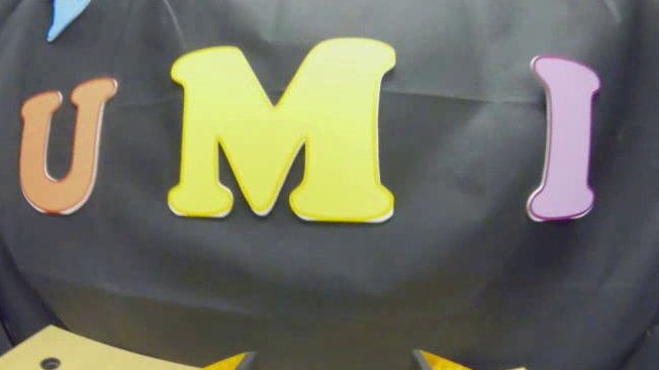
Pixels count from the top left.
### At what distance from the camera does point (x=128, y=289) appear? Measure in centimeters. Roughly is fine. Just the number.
48

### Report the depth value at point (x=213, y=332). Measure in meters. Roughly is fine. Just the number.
0.48

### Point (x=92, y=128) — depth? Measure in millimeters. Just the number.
489

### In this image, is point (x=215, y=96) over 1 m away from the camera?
No

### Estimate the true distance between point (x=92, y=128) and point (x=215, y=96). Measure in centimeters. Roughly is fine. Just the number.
27

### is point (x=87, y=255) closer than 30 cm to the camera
No

